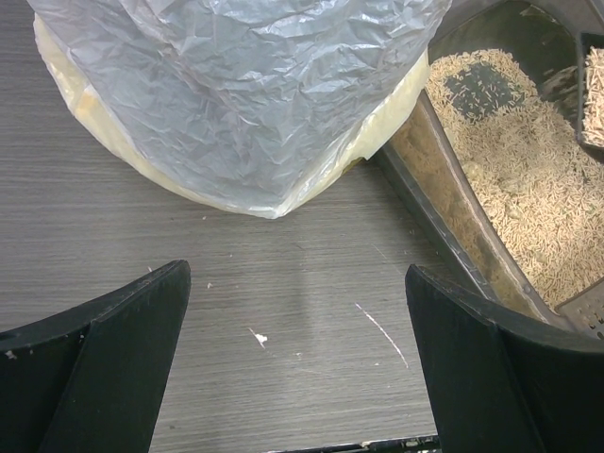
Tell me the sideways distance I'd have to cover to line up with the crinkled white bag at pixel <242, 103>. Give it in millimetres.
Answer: Left: 22 millimetres.
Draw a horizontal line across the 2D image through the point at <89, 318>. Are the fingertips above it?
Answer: Yes.
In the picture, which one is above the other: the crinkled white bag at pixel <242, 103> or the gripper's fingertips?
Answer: The crinkled white bag at pixel <242, 103>.
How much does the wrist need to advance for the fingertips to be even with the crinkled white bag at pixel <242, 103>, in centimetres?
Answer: 5.3 centimetres.
